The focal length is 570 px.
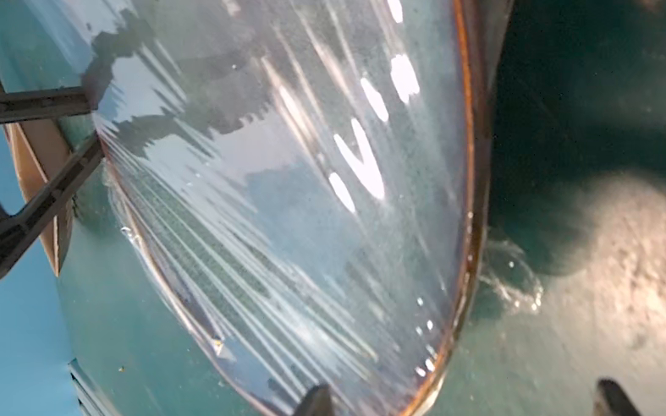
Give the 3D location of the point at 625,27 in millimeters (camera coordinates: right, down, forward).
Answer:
(52, -30, 90)

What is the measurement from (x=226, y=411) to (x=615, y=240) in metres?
0.259

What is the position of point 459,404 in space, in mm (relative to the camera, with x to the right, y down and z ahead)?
(36, 50, 163)

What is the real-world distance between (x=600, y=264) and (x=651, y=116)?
32 millimetres

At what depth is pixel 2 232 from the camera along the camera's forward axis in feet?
0.807

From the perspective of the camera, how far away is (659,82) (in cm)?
8.9

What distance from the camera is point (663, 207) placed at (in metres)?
0.096

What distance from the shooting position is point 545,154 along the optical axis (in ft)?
0.371

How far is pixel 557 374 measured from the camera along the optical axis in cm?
13.0

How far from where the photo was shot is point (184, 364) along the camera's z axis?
0.365m

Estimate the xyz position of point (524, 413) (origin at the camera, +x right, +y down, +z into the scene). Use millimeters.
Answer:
(48, 47, 142)

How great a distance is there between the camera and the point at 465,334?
0.151 meters

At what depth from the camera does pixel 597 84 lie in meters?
0.098

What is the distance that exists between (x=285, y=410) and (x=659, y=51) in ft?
0.593

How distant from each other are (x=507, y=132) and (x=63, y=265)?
51.7 cm

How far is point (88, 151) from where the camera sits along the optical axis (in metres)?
0.283
